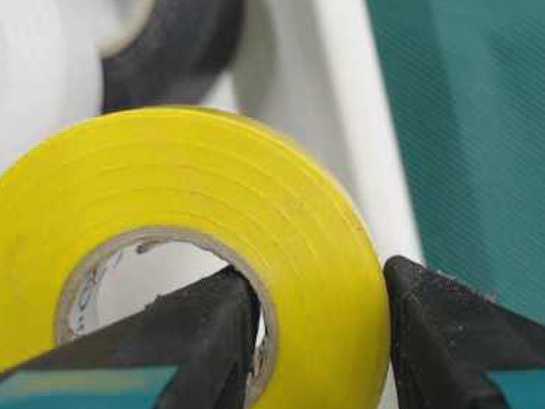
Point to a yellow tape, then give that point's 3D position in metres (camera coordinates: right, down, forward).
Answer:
[177,186], at (-0.015, -0.003, 0.145)

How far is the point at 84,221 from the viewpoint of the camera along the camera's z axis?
0.483 ft

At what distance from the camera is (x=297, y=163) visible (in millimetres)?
144

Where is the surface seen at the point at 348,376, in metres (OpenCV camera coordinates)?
(0.012, 0.028, 0.147)

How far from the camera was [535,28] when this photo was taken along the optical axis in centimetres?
22.1

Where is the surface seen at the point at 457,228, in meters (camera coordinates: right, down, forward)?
(0.044, 0.006, 0.219)

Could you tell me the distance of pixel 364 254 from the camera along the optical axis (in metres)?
0.14

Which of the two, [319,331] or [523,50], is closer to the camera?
[319,331]

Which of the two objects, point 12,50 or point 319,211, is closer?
point 319,211

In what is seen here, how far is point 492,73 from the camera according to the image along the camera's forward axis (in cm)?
22.3

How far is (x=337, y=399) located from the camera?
14.8 cm

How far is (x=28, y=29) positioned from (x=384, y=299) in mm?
107

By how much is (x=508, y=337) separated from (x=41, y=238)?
79mm

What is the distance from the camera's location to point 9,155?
0.20 meters

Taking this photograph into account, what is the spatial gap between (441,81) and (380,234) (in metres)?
0.06

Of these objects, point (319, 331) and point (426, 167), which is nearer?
point (319, 331)

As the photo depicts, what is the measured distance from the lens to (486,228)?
0.715ft

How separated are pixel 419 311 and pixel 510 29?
0.405ft
